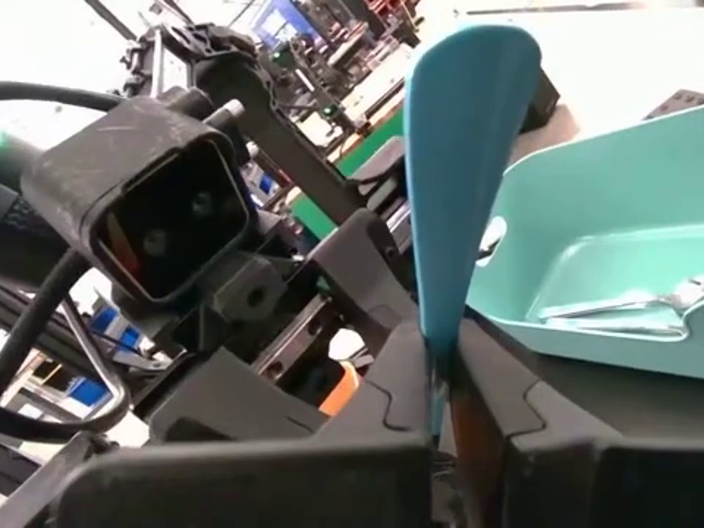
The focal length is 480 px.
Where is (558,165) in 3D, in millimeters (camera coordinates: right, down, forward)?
(212, -102, 469)

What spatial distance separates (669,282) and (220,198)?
40.5 centimetres

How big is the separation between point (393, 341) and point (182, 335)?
8.9 cm

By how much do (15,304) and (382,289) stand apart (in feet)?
1.613

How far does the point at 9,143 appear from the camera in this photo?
0.176 metres

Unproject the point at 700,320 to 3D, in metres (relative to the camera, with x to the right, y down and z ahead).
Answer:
(0.207, 0.034, 0.262)

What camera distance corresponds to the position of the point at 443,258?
80mm

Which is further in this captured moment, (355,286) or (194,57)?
(194,57)

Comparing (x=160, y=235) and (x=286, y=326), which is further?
(x=286, y=326)

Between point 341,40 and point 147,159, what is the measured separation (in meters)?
3.057

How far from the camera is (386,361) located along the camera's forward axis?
79 mm

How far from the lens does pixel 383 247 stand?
159mm

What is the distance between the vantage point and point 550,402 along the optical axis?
6.4 centimetres

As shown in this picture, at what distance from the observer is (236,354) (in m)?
0.157

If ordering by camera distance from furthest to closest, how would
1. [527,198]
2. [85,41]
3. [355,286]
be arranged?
[85,41]
[527,198]
[355,286]

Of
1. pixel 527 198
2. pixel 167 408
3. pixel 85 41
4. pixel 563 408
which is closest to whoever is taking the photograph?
pixel 563 408

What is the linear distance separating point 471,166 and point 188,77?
34.1 centimetres

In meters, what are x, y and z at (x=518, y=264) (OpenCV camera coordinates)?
(0.179, 0.001, 0.495)

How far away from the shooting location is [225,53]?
0.431m

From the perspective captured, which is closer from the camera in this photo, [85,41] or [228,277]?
[228,277]

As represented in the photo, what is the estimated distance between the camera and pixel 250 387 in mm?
137

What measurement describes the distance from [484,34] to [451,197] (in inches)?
0.93

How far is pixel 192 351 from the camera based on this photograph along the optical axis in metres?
0.151
